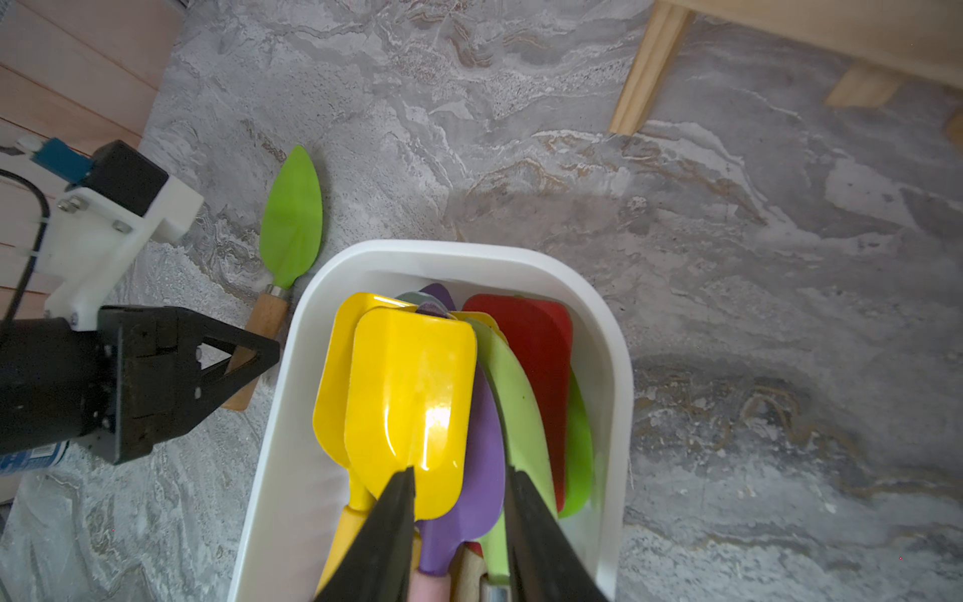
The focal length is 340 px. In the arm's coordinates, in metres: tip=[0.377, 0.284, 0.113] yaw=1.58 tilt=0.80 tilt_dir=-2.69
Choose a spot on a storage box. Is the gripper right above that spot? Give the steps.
Storage box: at (299, 492)
Spot straight below the gripper: (502, 463)
Offset right in the picture ~ -0.116 m
Offset up in the picture ~ -0.026 m
Picture right, in the arm's axes = (cos(yaw), sin(yaw)) = (cos(1.58), sin(1.58)) = (-0.009, 1.000)
Picture up, in the arm's axes = (-sin(yaw), cos(yaw)) = (-1.000, -0.009)
Move = offset right * picture right + offset up * picture up = -0.116 * (-0.009, 1.000) + (-0.026) * (-1.000, -0.009) = (0.027, -0.116) m
Target = tip + move = (0.377, 0.284) + (0.027, -0.116) = (0.404, 0.168) m
Length of the move = sqrt(0.027**2 + (-0.116)**2) = 0.119 m
Lined up (within 0.02 m)? 0.119 >= 0.02, so no
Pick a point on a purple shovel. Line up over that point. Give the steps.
Purple shovel: at (469, 519)
Spot straight below the gripper: (502, 463)
Offset right in the picture ~ -0.016 m
Offset up in the picture ~ -0.022 m
Picture right, in the arm's axes = (cos(yaw), sin(yaw)) = (cos(1.58), sin(1.58)) = (-0.009, 1.000)
Picture up, in the arm's axes = (-sin(yaw), cos(yaw)) = (-1.000, -0.009)
Move = offset right * picture right + offset up * picture up = -0.016 * (-0.009, 1.000) + (-0.022) * (-1.000, -0.009) = (0.022, -0.016) m
Target = tip + move = (0.377, 0.284) + (0.022, -0.016) = (0.399, 0.268) m
Length of the move = sqrt(0.022**2 + (-0.016)**2) = 0.027 m
Lined up before the move (within 0.02 m)? 0.027 >= 0.02, so no
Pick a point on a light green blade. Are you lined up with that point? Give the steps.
Light green blade: at (292, 211)
Spot straight below the gripper: (502, 463)
Offset right in the picture ~ -0.194 m
Offset up in the picture ~ 0.157 m
Picture right, in the arm's axes = (cos(yaw), sin(yaw)) = (cos(1.58), sin(1.58)) = (-0.009, 1.000)
Picture up, in the arm's axes = (-sin(yaw), cos(yaw)) = (-1.000, -0.009)
Move = offset right * picture right + offset up * picture up = -0.194 * (-0.009, 1.000) + 0.157 * (-1.000, -0.009) = (-0.155, -0.195) m
Target = tip + move = (0.377, 0.284) + (-0.155, -0.195) = (0.222, 0.089) m
Length of the move = sqrt((-0.155)**2 + (-0.195)**2) = 0.249 m
Lined up (within 0.02 m)? 0.249 >= 0.02, so no
